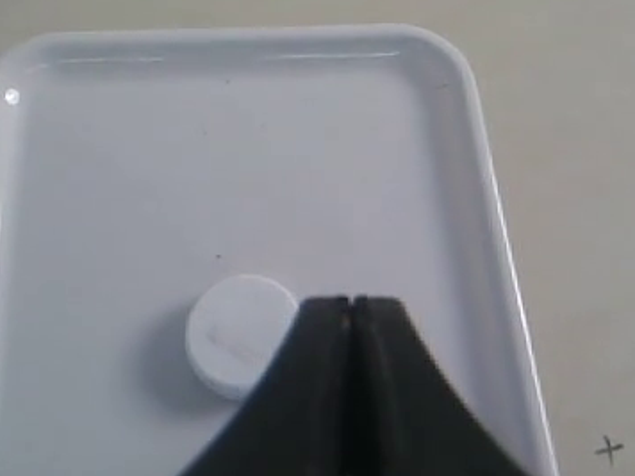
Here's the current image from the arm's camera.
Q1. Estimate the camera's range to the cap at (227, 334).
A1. 31.5 cm.

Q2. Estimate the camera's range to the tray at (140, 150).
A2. 35.8 cm.

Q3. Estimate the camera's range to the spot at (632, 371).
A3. 30.4 cm.

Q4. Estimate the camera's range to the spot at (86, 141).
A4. 35.9 cm.

